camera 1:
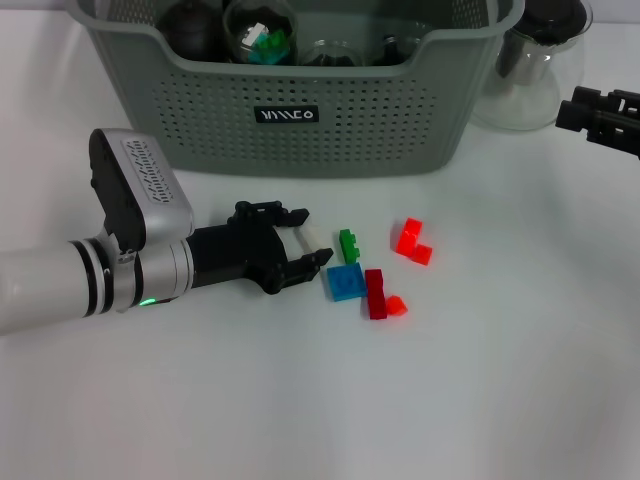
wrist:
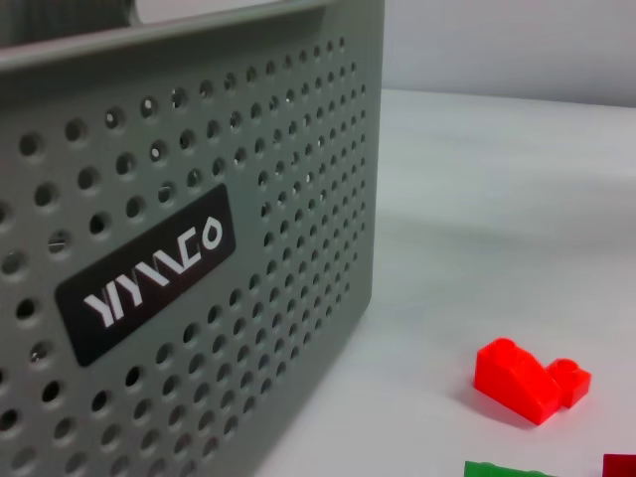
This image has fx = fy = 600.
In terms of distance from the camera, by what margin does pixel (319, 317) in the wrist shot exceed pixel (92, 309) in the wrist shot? about 10.5 centimetres
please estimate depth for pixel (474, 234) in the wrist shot about 39.9 centimetres
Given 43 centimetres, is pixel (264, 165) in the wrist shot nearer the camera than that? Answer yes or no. yes
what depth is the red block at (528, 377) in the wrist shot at about 24.4 centimetres
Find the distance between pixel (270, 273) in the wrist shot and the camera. about 19.8 centimetres
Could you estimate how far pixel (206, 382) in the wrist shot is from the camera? about 17.4 centimetres
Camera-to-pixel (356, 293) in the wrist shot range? about 27.8 centimetres
